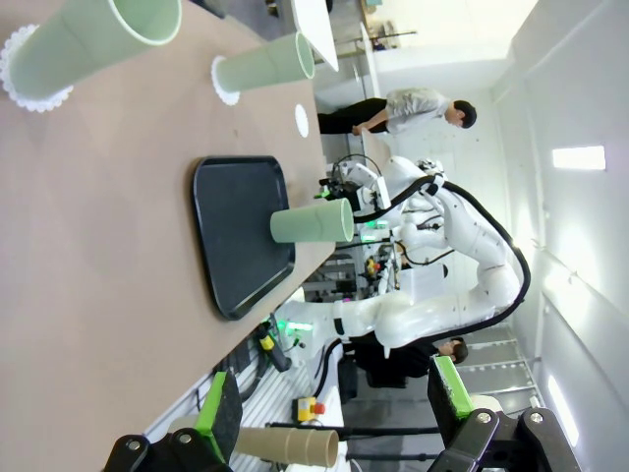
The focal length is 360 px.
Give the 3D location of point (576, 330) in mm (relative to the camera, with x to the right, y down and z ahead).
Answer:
(2570, 872, 2747)

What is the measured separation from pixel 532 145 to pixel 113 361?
4.48 metres

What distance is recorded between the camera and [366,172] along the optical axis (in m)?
0.86

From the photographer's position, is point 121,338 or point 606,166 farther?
point 606,166

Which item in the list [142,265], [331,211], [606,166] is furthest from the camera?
[606,166]

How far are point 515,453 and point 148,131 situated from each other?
0.48 metres

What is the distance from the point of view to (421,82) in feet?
12.87

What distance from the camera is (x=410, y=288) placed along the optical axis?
2.60 metres

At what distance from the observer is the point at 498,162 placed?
4.68 metres

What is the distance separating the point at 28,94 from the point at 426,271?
2.57 m

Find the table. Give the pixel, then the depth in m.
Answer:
(119, 296), 0.356 m

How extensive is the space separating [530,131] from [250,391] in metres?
4.24

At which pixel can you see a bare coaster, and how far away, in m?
(302, 119), 1.008 m

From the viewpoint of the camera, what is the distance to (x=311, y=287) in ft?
8.88

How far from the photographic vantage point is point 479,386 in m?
3.67

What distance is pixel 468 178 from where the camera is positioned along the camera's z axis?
491.2 centimetres

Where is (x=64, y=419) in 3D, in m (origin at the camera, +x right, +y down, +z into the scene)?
(-0.240, 0.171, 0.254)

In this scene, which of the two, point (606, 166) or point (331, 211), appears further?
point (606, 166)

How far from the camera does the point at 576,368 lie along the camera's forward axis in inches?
105.43
